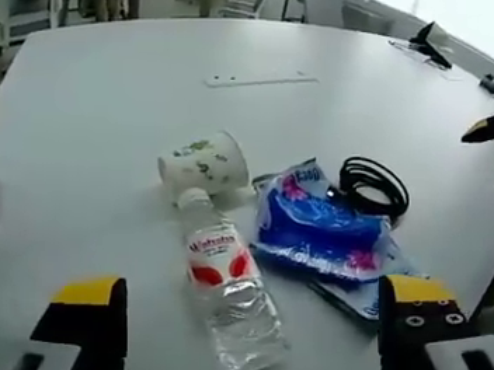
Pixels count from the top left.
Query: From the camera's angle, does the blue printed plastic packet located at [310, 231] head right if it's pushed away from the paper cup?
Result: yes
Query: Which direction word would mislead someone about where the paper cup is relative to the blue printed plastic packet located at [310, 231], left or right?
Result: right
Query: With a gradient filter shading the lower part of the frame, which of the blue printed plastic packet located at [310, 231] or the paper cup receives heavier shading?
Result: the blue printed plastic packet
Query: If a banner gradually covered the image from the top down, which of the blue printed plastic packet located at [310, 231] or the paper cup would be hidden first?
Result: the paper cup
